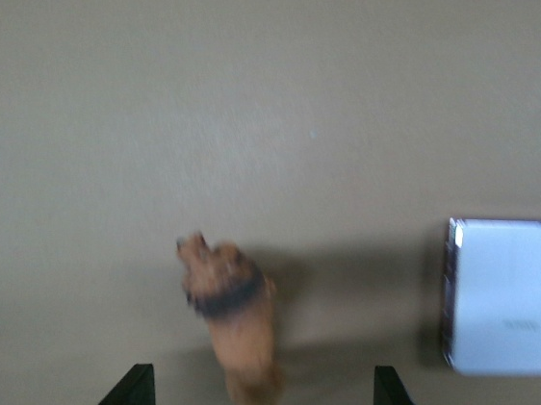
Current distance from fingertips to the phone?
roughly 15.1 cm
Current distance from fingertips to the lion statue?
roughly 2.4 cm
